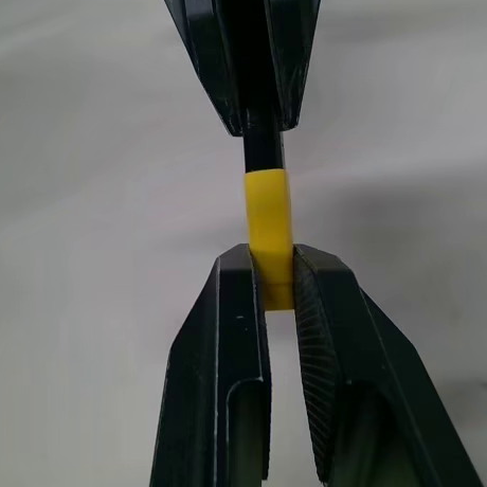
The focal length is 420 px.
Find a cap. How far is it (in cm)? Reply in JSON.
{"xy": [266, 213], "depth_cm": 9.2}
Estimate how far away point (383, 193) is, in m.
0.177
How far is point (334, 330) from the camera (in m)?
0.065
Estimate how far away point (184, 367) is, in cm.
6.3
